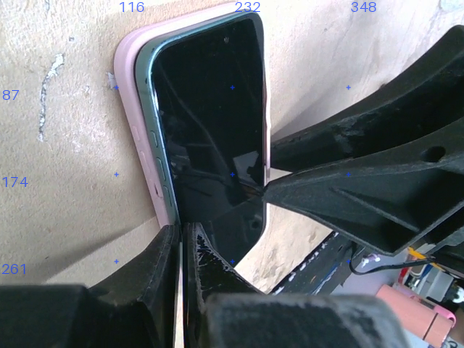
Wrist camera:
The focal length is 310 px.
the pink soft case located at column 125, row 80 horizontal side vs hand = left
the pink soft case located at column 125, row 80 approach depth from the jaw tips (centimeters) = 2.1
